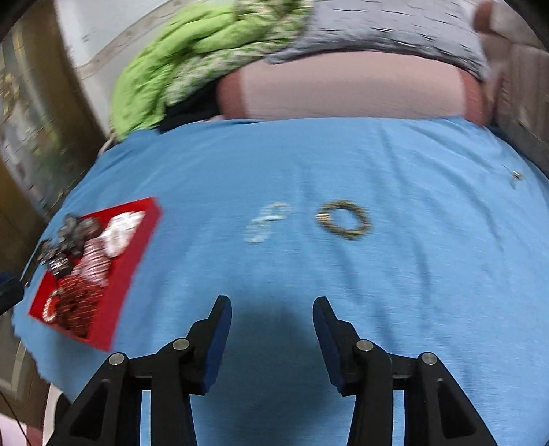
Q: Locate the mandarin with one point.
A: No mandarin in view
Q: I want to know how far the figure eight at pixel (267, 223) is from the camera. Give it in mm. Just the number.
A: 273
